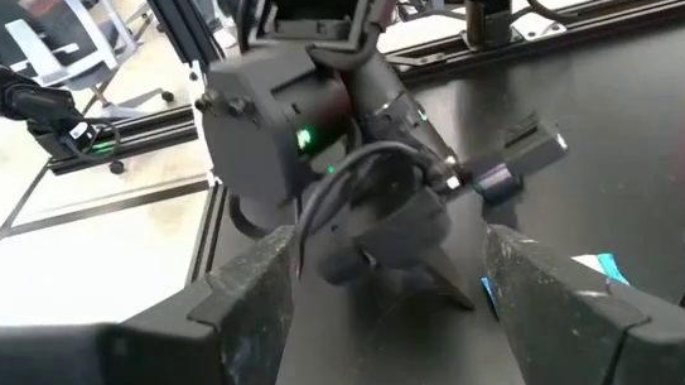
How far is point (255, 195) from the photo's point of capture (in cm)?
22.5

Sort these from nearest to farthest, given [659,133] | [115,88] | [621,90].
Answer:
[659,133], [621,90], [115,88]

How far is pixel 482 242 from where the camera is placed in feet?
1.11

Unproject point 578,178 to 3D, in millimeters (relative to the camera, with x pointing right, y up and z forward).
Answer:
(210, 12, 357)

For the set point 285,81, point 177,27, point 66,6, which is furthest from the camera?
point 66,6

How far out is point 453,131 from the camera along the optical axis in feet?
1.45

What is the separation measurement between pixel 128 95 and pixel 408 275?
2.83 metres

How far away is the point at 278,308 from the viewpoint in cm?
8.5

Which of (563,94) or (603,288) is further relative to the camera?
(563,94)

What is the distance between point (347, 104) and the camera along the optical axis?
22.1 centimetres

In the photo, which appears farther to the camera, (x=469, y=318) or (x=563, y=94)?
(x=563, y=94)

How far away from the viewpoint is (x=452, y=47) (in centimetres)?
54.4

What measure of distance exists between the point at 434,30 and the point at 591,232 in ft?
1.26

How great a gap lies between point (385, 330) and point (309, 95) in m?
0.19

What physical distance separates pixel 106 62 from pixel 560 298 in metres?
2.19

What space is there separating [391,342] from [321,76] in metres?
0.20

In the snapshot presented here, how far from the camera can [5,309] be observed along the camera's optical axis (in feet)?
5.07

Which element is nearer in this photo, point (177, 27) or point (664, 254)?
point (664, 254)

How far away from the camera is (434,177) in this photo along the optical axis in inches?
8.56

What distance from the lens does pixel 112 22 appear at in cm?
192.0

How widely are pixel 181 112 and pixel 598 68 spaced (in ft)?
1.79

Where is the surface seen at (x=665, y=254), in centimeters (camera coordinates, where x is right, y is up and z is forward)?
(23.6, -4.5, 29.2)

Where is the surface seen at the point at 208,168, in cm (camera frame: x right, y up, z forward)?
(-16.3, 2.9, 50.4)
